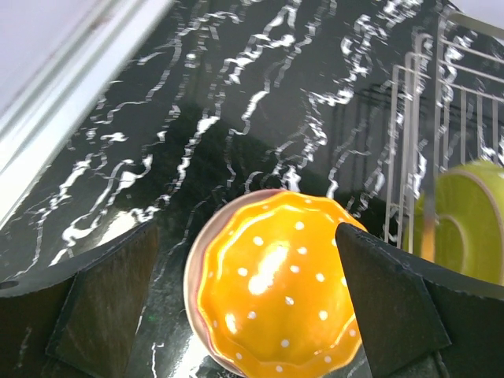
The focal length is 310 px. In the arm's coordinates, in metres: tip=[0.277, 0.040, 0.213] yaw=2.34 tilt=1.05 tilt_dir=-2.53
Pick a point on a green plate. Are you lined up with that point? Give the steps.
Green plate: pixel (469, 190)
Spot straight below the gripper: (204, 236)
Error right in the picture ≈ 0.219 m
Error up in the picture ≈ 0.043 m
Picture right, in the arm's axes = (cos(yaw), sin(yaw)) = (cos(2.34), sin(2.34)) = (-0.696, 0.718)
Picture up, in the arm's axes = (-sin(yaw), cos(yaw)) = (-0.718, -0.696)
Move = error right * picture right + error up * picture up = 0.219 * (-0.696, 0.718) + 0.043 * (-0.718, -0.696) = (-0.183, 0.127) m
New position = tip + move = (0.277, 0.040) + (-0.183, 0.127) = (0.094, 0.167) m
Length of the move = sqrt((-0.183)^2 + 0.127^2) = 0.223 m
Lined up (within 0.02 m)? 0.223 >= 0.02, so no
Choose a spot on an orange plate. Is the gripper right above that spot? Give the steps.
Orange plate: pixel (276, 309)
Spot straight below the gripper: (204, 236)
Error right in the picture ≈ 0.076 m
Error up in the picture ≈ -0.074 m
Picture right, in the arm's axes = (cos(yaw), sin(yaw)) = (cos(2.34), sin(2.34)) = (-0.696, 0.718)
Picture up, in the arm's axes = (-sin(yaw), cos(yaw)) = (-0.718, -0.696)
Move = error right * picture right + error up * picture up = 0.076 * (-0.696, 0.718) + (-0.074) * (-0.718, -0.696) = (0.000, 0.106) m
New position = tip + move = (0.277, 0.040) + (0.000, 0.106) = (0.277, 0.146) m
Length of the move = sqrt(0.000^2 + 0.106^2) = 0.106 m
Lined up (within 0.02 m)? 0.106 >= 0.02, so no
